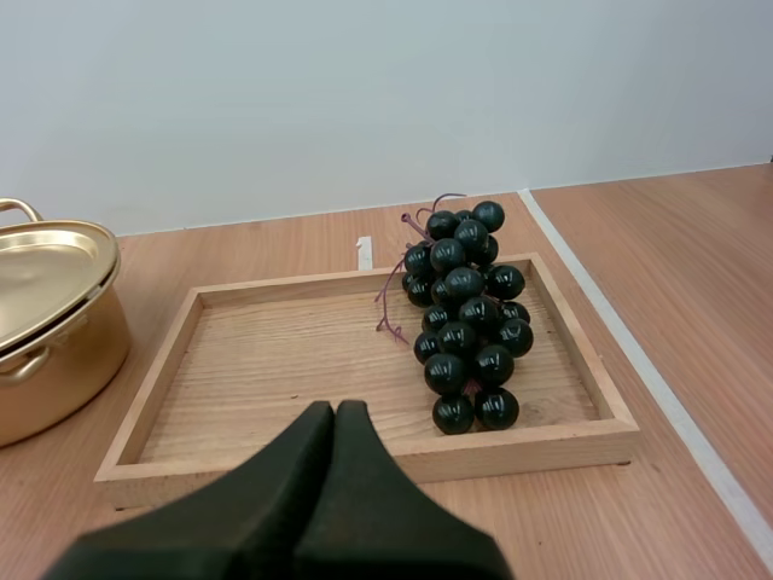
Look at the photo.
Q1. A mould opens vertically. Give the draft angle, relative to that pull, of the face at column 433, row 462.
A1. About 7°.

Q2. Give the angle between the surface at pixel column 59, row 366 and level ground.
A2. About 76°.

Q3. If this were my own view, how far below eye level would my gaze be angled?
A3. About 36°.

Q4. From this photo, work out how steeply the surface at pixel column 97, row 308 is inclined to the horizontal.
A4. About 66°.

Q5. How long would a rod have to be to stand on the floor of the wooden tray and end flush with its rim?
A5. About 0.6 in.

